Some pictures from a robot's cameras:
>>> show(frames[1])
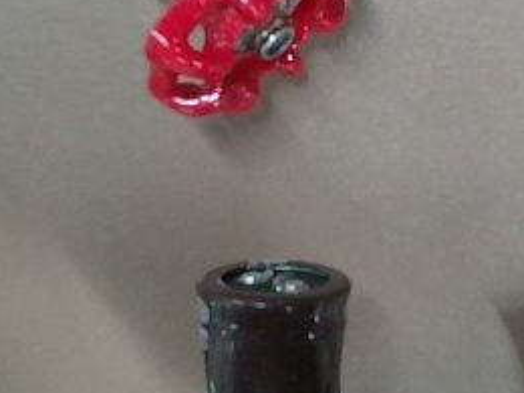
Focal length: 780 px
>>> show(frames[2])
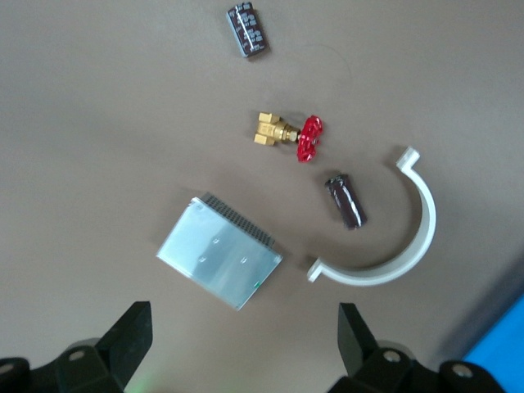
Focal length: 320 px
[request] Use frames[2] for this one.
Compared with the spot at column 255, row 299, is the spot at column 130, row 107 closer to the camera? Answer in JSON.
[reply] {"answer": true}
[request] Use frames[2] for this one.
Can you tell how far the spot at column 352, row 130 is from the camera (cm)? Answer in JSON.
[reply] {"answer_cm": 36.6}
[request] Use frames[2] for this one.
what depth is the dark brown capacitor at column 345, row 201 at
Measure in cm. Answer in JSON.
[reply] {"answer_cm": 37.1}
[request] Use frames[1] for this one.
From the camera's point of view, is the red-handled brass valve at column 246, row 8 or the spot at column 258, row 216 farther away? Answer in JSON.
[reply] {"answer": "spot at column 258, row 216"}
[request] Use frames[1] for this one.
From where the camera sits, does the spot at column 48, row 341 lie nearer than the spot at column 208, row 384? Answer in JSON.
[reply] {"answer": false}
